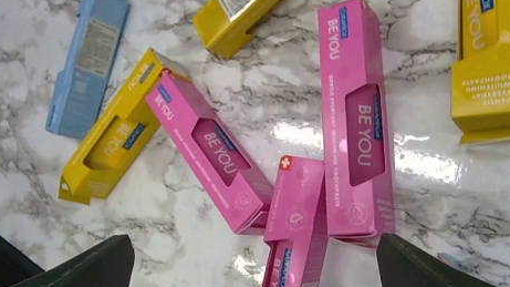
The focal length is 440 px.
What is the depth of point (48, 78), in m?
0.54
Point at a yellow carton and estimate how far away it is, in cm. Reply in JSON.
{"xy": [490, 67], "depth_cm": 24.3}
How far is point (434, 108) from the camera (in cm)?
29.0
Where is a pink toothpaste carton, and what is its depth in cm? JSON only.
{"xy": [354, 118], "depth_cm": 28.4}
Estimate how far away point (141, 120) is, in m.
0.41
